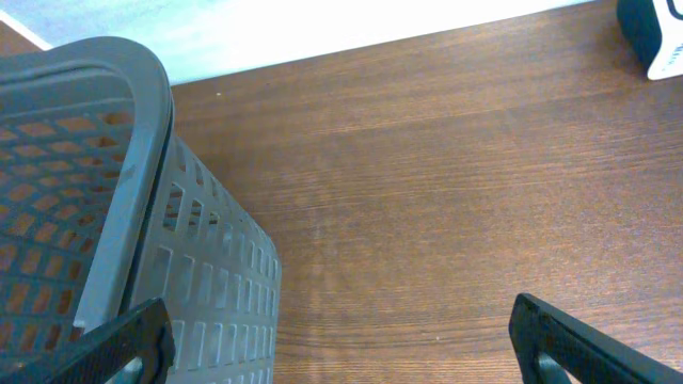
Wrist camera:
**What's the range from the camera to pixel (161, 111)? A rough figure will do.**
16cm

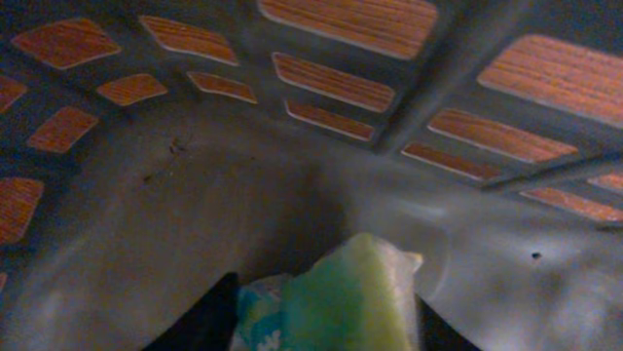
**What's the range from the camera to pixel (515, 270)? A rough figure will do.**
10cm

